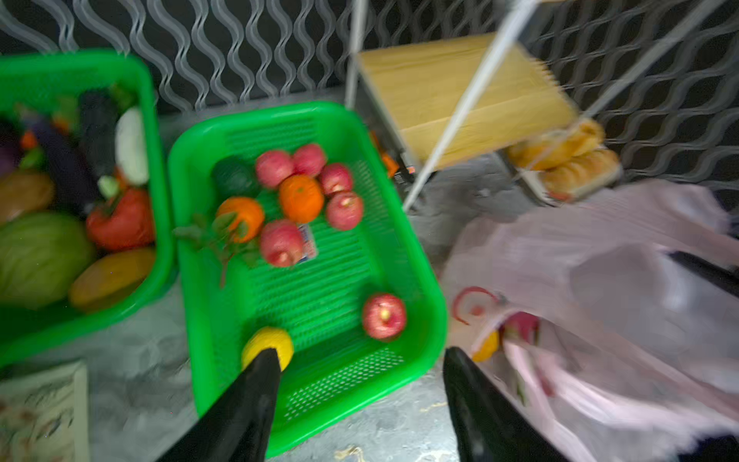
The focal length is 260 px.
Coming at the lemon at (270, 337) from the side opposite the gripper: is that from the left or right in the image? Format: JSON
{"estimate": "left"}
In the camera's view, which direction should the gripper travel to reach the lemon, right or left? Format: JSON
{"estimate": "left"}
